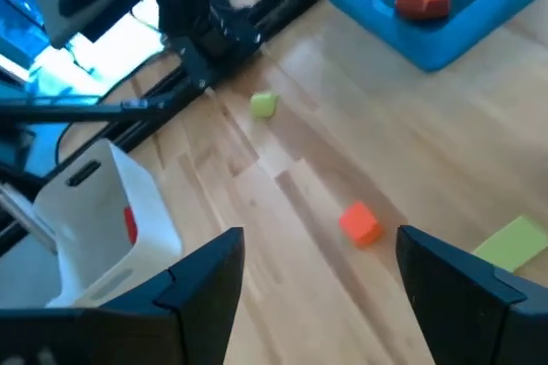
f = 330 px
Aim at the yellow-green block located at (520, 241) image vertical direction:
down
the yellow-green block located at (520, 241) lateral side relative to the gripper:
right
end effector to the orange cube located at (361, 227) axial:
17.6 cm
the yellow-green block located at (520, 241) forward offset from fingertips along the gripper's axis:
13.6 cm
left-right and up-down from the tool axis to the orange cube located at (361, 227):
right: 5.3 cm, then down: 9.1 cm
